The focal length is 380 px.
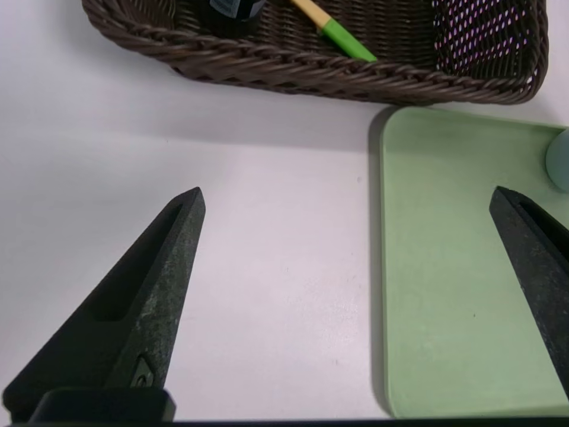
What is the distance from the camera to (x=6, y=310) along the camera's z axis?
272mm

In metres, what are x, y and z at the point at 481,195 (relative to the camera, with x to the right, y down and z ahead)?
(0.181, -0.017, 0.337)

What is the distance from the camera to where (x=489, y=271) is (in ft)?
1.067

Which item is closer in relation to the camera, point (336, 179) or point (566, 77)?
point (336, 179)

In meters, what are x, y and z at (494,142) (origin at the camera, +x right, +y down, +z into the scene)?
(0.201, -0.068, 0.348)

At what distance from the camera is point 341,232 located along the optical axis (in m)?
0.314

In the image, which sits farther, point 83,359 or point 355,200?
point 355,200

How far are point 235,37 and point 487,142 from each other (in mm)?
246

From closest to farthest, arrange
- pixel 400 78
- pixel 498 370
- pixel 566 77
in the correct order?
1. pixel 400 78
2. pixel 498 370
3. pixel 566 77

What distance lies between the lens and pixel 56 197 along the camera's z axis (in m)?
0.289

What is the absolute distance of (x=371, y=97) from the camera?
1.043ft

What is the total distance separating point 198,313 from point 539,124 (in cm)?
35.3

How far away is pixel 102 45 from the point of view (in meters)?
0.313

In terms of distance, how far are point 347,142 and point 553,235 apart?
24.6 cm

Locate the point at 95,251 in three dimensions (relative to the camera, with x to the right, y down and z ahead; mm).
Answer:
(-135, 27, 286)

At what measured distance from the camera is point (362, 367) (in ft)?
0.980

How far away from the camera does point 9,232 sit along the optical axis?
28.1 cm

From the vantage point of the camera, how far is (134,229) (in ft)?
0.959

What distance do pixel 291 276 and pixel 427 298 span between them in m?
0.117

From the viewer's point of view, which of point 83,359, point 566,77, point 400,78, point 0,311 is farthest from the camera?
point 566,77

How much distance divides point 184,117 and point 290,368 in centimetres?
21.3

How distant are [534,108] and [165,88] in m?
0.351
